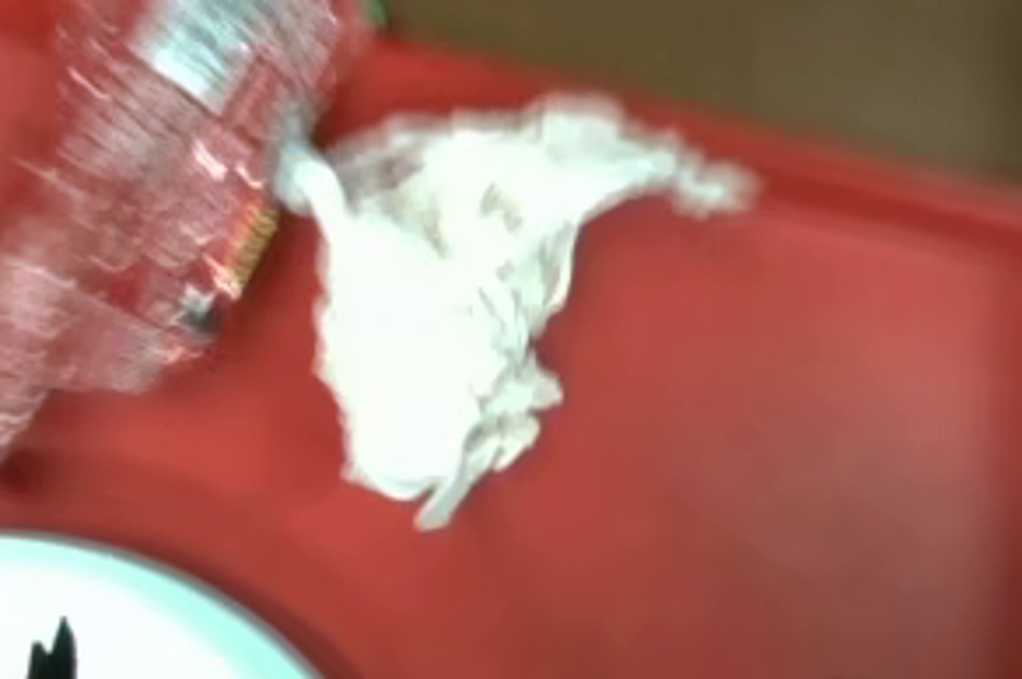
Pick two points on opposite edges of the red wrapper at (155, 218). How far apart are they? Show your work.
Physical span ≈ 4.8 cm
Edges: (26, 152), (251, 267)
Apparent span = √((251 - 26)² + (267 - 152)²) = 253 px
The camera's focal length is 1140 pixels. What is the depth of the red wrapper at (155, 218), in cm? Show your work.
Depth = focal length × physical span / apparent span = 1140 × 4.8 / 253 = 21.6 cm
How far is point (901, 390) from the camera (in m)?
0.300
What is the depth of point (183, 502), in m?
0.250
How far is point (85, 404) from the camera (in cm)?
24.5
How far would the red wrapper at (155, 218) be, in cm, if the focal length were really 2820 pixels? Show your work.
Depth = focal length × physical span / apparent span = 2820 × 4.8 / 253 = 53.5 cm
